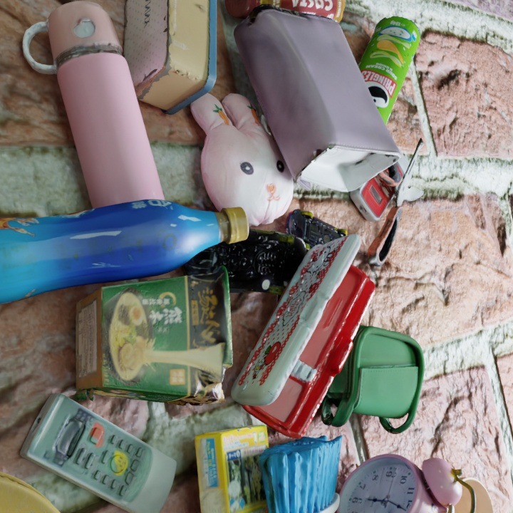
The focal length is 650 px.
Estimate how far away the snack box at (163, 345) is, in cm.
55.3
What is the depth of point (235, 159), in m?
0.681
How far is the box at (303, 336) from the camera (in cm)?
65.9
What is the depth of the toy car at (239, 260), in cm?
67.9
